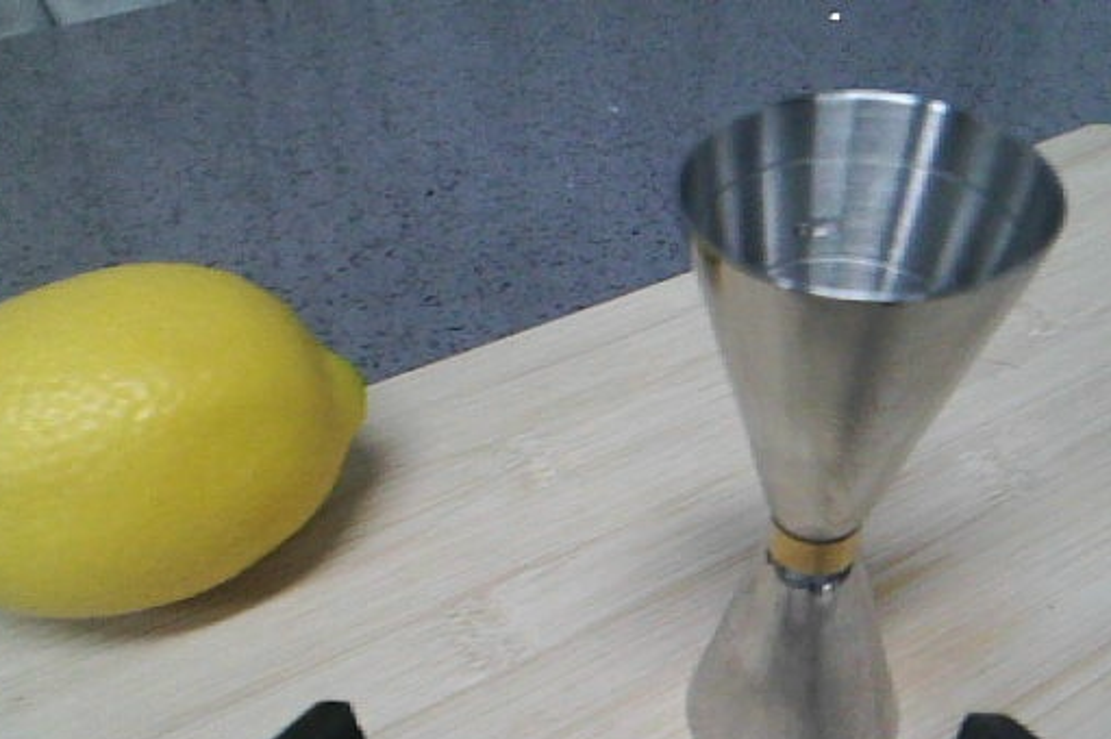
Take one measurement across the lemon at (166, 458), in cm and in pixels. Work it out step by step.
Actual size: about 6.6 cm
Edges: (166, 264), (166, 603)
Size in pixels = 603 - 264 = 339 px
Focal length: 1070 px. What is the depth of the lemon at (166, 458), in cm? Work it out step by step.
Distance = focal length * actual size / size in pixels = 1070 * 6.6 / 339 = 20.8 cm
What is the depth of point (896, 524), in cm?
24.6
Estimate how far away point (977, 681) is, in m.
0.217
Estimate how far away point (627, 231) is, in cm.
36.1
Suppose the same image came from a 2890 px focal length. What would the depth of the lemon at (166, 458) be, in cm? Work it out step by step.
Distance = focal length * actual size / size in pixels = 2890 * 6.6 / 339 = 56.3 cm
